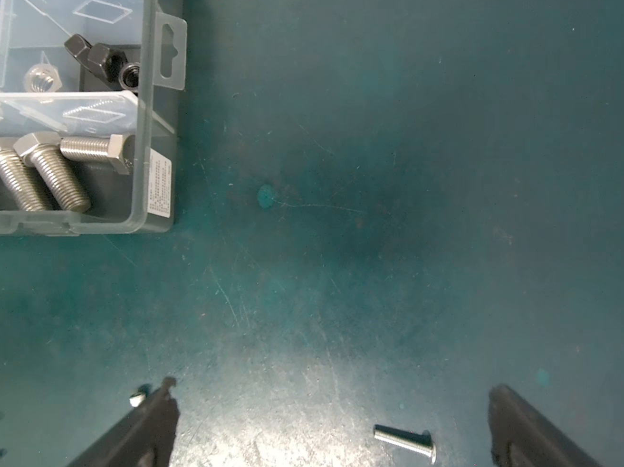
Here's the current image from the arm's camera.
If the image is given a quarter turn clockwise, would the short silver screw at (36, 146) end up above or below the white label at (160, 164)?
above
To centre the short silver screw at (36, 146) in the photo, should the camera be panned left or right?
left
